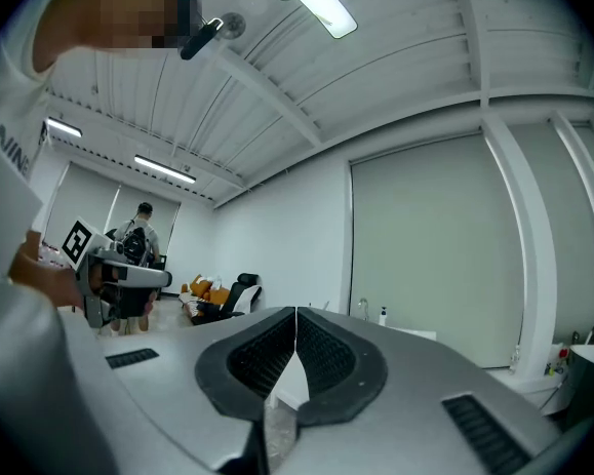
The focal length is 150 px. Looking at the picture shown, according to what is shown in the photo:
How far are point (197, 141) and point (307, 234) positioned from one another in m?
2.216

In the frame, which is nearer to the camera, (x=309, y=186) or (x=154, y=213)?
(x=309, y=186)

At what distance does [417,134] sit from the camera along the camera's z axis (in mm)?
1145

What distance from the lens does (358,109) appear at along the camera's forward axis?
130.1 centimetres

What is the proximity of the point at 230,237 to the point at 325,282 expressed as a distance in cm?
248.5

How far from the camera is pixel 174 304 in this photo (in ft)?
9.178

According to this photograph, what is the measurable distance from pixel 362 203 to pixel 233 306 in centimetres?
200.6

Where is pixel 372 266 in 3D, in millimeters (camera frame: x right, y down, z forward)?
(699, 266, 1336)

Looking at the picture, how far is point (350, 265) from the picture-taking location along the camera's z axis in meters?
1.475

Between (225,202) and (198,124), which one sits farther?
(225,202)

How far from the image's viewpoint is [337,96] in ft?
3.980

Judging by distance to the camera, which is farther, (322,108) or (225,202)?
(225,202)

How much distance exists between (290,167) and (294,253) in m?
1.381

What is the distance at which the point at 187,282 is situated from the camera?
11.476 ft

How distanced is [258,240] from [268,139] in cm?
150.3

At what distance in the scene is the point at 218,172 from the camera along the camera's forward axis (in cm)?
258.0

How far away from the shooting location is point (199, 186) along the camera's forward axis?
3380 millimetres

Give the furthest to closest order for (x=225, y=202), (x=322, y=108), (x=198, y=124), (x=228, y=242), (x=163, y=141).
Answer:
(x=225, y=202)
(x=228, y=242)
(x=163, y=141)
(x=198, y=124)
(x=322, y=108)

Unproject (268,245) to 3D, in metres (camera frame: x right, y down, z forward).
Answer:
(-0.409, 0.118, 2.179)

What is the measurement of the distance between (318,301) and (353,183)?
1.344 metres

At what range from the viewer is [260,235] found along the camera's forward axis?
238.8cm

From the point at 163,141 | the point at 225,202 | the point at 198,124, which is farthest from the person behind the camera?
the point at 225,202

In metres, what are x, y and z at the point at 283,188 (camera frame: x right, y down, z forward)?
(-0.202, -0.748, 2.279)
